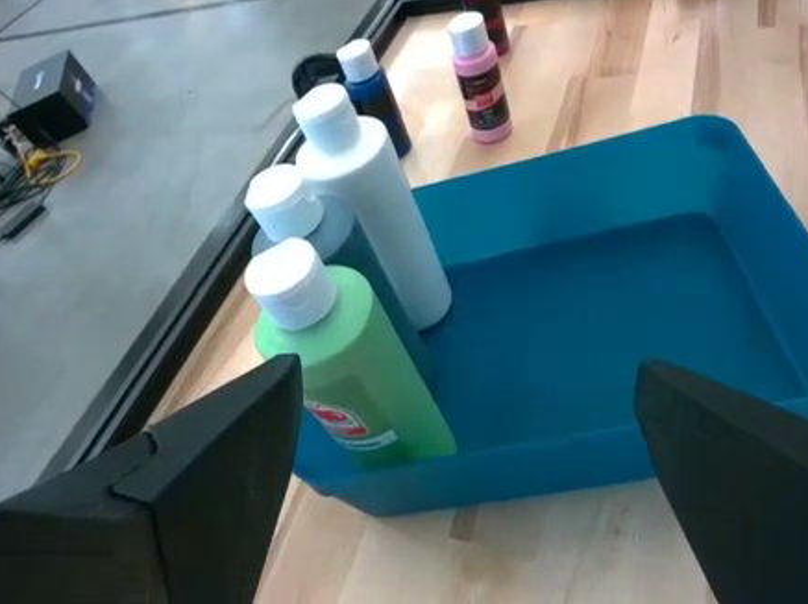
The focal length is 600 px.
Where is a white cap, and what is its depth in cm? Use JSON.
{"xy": [289, 283], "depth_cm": 20.6}
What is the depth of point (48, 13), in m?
4.39
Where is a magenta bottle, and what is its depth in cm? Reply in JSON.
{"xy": [474, 52], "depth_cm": 44.0}
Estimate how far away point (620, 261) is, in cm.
37.6
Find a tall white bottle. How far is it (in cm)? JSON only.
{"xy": [346, 159], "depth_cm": 29.1}
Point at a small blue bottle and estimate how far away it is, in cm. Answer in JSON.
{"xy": [367, 85], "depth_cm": 47.2}
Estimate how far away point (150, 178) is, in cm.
247.8
